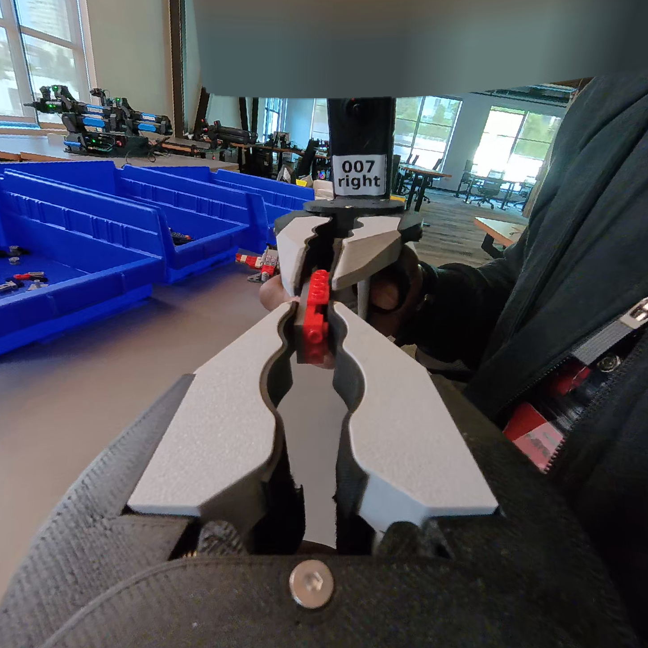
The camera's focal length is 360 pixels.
What distance separates the surface at (368, 158) from the camera?
(A) 0.17 metres
(B) 0.26 metres
(C) 0.64 metres
(D) 0.41 metres
(B) 0.26 metres
What's the length of the vector from the surface at (641, 326) to the surface at (424, 620)?
(A) 0.16 metres
(B) 0.28 metres
(A) 0.16 metres
Let me know the depth of the surface at (437, 462).
(A) 0.25 metres
(B) 0.13 metres
(C) 0.07 metres
(C) 0.07 metres
Camera distance of the surface at (641, 326)?
(A) 0.15 metres
(B) 0.06 metres
(C) 0.10 metres
(A) 0.15 metres
How far apart, point to point, are the surface at (368, 158) and the surface at (168, 215)?
(A) 0.93 metres
(B) 0.52 metres
(B) 0.52 metres
